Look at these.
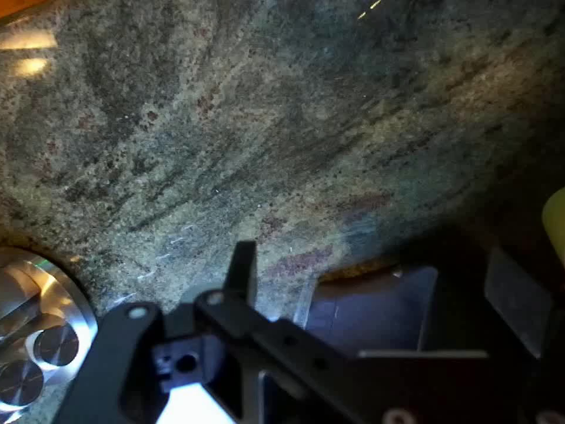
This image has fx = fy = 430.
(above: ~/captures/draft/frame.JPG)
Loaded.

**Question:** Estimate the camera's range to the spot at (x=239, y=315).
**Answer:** 10.7 centimeters.

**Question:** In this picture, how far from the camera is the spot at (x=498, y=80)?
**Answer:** 35.9 centimeters.

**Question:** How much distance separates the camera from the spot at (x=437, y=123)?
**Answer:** 38.0 centimeters.

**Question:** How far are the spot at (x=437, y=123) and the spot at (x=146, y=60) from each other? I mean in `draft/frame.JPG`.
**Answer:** 27.5 centimeters.

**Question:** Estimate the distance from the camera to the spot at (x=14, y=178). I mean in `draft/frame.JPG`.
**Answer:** 49.0 centimeters.

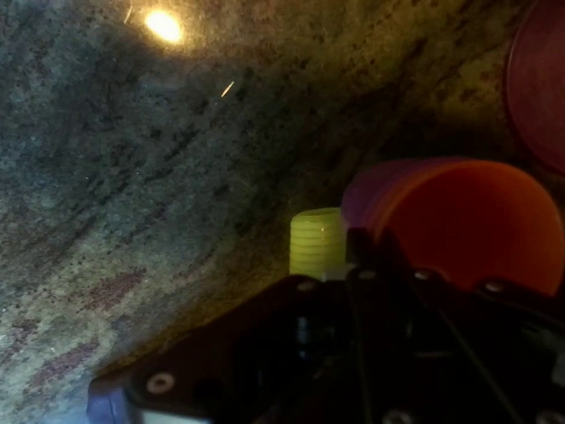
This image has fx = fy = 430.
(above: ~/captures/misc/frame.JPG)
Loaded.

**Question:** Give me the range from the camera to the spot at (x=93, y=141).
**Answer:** 37.0 centimeters.

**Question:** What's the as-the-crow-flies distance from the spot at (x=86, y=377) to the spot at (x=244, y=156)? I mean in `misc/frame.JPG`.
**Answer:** 26.6 centimeters.

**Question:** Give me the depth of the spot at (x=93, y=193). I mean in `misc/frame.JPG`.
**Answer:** 38.1 centimeters.

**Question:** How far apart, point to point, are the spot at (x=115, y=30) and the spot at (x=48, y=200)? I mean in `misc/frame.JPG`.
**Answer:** 15.5 centimeters.

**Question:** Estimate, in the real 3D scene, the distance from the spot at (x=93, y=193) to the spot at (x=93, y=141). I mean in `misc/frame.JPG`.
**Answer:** 4.6 centimeters.

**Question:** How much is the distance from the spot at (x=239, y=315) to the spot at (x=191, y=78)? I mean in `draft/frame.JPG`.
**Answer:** 34.5 centimeters.

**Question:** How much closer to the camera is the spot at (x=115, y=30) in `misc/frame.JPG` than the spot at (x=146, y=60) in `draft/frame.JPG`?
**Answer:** 5.9 centimeters.

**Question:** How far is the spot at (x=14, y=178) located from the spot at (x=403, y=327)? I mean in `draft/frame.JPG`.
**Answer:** 44.5 centimeters.

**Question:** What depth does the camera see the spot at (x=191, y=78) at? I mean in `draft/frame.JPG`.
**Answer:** 40.8 centimeters.

